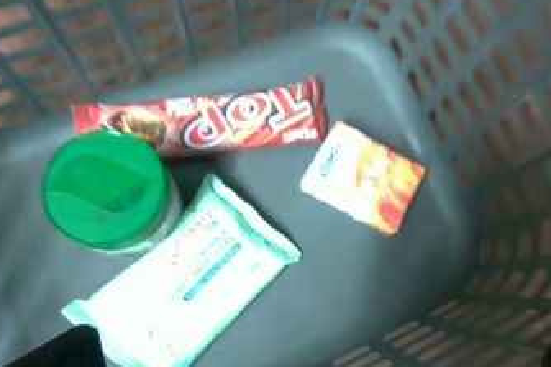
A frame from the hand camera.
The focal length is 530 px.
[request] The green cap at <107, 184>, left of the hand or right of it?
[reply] left
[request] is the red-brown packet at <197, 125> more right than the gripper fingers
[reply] no
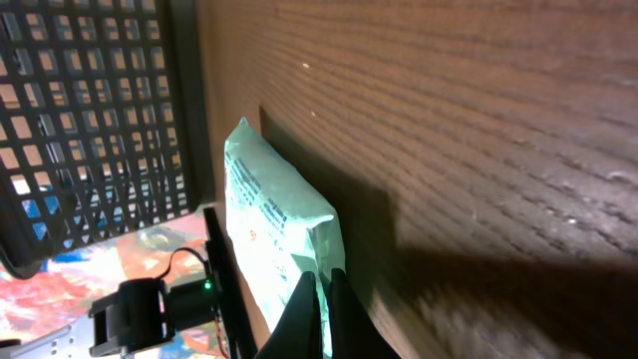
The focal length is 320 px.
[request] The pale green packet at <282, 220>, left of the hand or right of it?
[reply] left
